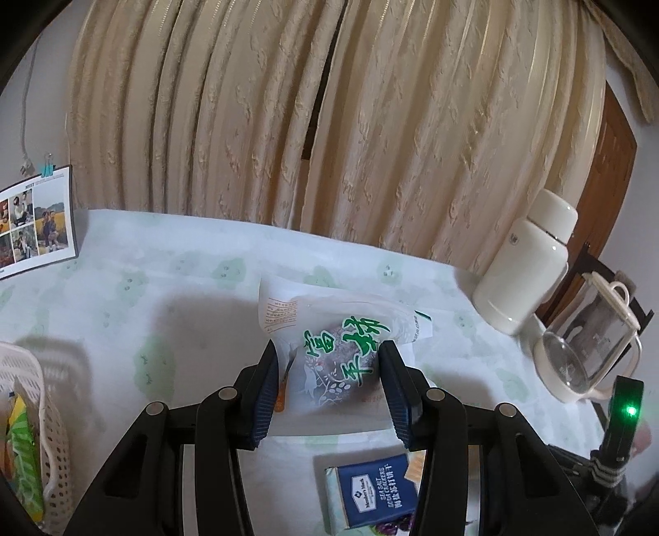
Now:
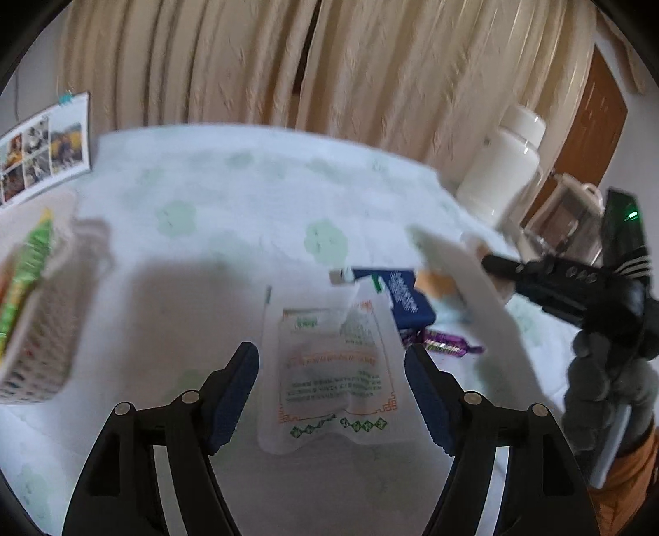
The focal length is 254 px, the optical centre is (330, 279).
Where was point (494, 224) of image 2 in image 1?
[511, 331]
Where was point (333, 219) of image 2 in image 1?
hidden
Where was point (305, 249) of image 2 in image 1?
hidden
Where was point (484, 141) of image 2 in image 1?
[511, 238]
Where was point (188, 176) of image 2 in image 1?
[171, 295]
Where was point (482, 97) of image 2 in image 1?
[501, 157]
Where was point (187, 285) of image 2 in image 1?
hidden
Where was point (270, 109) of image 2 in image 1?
[278, 179]
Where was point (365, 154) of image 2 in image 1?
[375, 255]
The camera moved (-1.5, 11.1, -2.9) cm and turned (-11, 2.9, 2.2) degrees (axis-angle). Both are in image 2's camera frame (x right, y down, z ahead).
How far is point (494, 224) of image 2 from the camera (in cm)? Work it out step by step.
In image 1: (511, 331)
Lens distortion: too large to triangulate
Depth by eye ≈ 40.0 cm
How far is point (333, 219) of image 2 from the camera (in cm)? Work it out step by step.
In image 1: hidden, so can't triangulate
Depth by eye ≈ 27.0 cm
